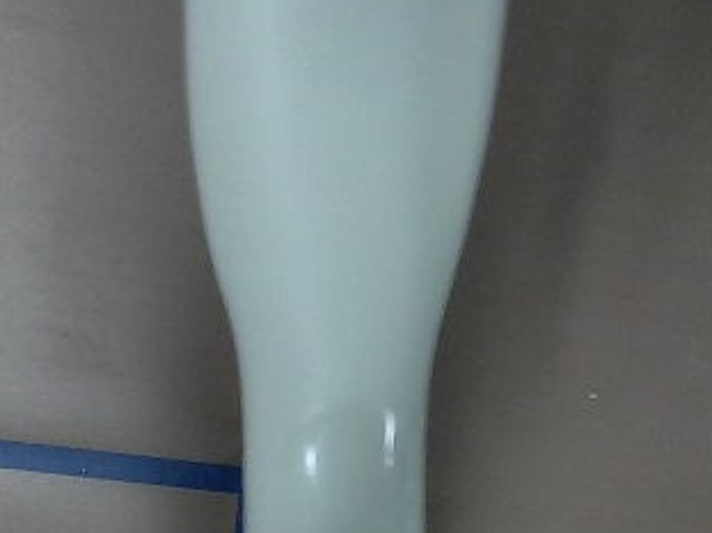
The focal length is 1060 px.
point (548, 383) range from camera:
0.344 metres.
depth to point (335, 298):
0.128 metres.
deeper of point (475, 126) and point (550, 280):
Point (550, 280).
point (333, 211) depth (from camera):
0.127 metres.
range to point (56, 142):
0.312 metres.
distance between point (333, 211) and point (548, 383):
0.231 metres.
